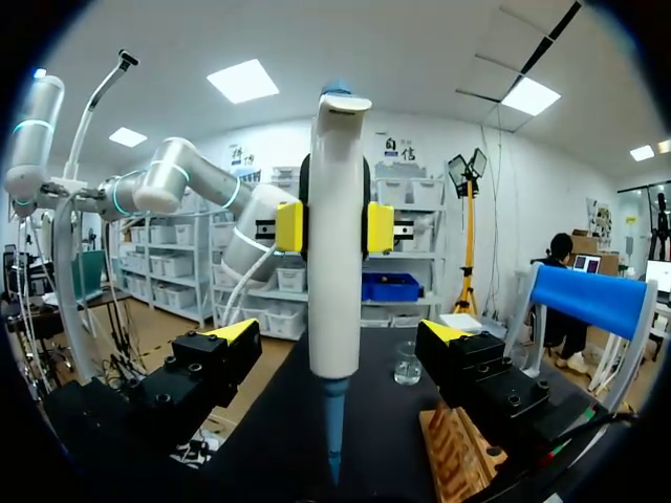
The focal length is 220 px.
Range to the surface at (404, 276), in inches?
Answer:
~89.2 inches
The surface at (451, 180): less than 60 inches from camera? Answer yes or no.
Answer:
no
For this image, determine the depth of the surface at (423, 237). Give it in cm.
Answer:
~181.1 centimeters
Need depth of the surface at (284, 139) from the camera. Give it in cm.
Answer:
~251.6 centimeters
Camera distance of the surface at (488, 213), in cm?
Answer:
~219.2 centimeters
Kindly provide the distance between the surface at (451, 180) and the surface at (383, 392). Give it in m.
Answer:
~2.437 meters
